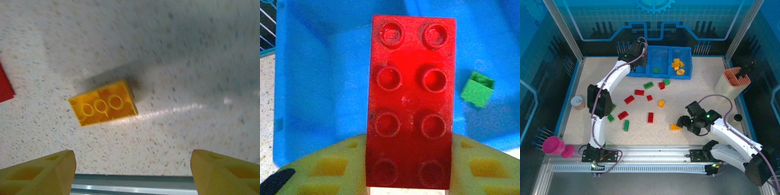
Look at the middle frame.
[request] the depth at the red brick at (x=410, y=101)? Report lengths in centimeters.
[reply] approx. 7.7 cm
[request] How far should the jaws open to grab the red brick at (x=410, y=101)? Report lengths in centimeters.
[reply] approx. 3.0 cm
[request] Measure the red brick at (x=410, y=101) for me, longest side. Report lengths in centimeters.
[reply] approx. 6.1 cm
